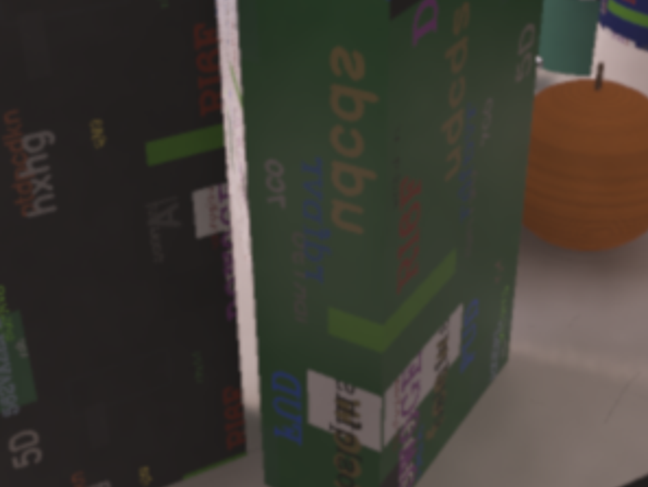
Depth reading at the box at <387, 121>? Use cm. Tell me briefly.
Answer: The box at <387, 121> lies at roughly 23.9 cm from the camera.
How far apart are the box at <387, 121> and pixel <46, 282> in real space, point to point? Use cm. Tell me briefly.
Answer: A straight line from the box at <387, 121> to pixel <46, 282> would be 9.3 cm long.
Please report the distance between the lens and pixel <3, 228>. Use cm. Tell me briefly.
Answer: The camera is separated from pixel <3, 228> by 25.9 cm.
Could you tell me how far apart pixel <175, 433> and pixel <485, 372> really are? Use cm. Tell me briefly.
Answer: Pixel <485, 372> lies at a distance from pixel <175, 433> of about 10.0 cm.
Estimate the camera's range to pixel <175, 433>. Use cm. Tell me briefly.
Answer: In camera coordinates, pixel <175, 433> has a depth of 31.6 cm.
